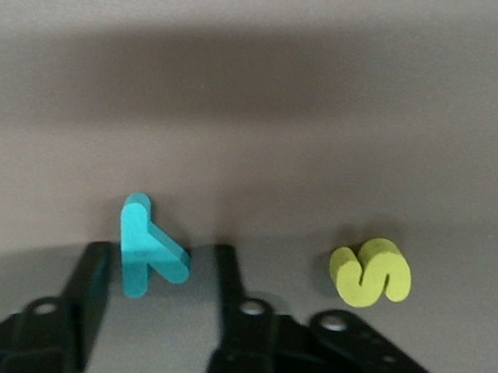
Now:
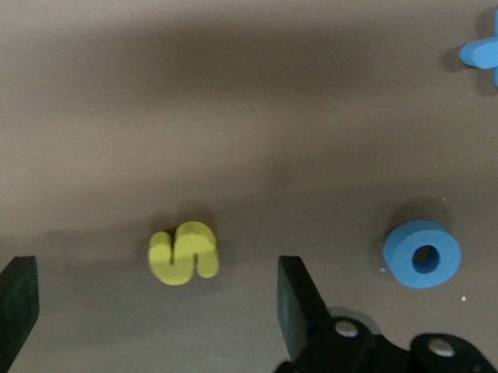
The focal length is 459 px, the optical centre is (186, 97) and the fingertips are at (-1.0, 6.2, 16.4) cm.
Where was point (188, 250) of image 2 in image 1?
[380, 270]
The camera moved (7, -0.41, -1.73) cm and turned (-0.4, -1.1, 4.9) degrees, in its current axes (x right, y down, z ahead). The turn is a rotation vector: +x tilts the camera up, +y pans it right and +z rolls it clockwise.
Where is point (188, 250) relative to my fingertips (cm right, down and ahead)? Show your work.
Same point in image 1: (380, 270)
Lens distortion: small
Without the rotation = (380, 270) rotated by (0.4, 1.1, -4.9) degrees = (404, 250)
Parallax in x = 404 - 188 = 216 px
Pixels from centre = 404 - 186 = 218 px
Depth = (focal length * move right - pixels from centre * move ahead) / parallax = (459 * 7 - 218 * (-1.73)) / 216 = (3213 - (-377.14)) / 216 = 3590.14 / 216 = 16.6 cm
Right of the camera = (x - centre x) * depth / focal length = (188 - 186) * 16.6 / 459 = 0.1 cm
Down from the camera = (y - centre y) * depth / focal length = (250 - 97) * 16.6 / 459 = 5.5 cm
From the fingertips = (right, down, depth) - fingertips = (0.1, 5.5, 16.6) - (-1.0, 6.2, 16.4) = (1.1, -0.7, 0.2) cm
Is that point where the fingertips would close? yes
